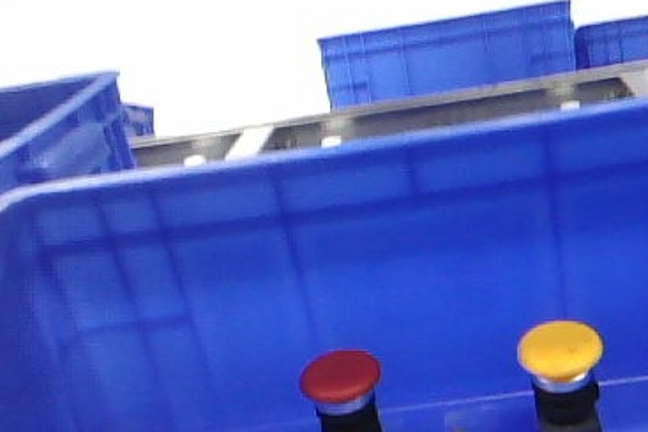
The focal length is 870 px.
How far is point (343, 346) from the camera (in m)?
0.49
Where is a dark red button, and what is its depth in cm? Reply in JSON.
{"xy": [345, 374], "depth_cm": 41.3}
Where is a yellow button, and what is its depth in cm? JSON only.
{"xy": [557, 351], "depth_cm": 39.4}
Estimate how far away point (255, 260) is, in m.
0.46
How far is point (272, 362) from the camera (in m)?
0.49
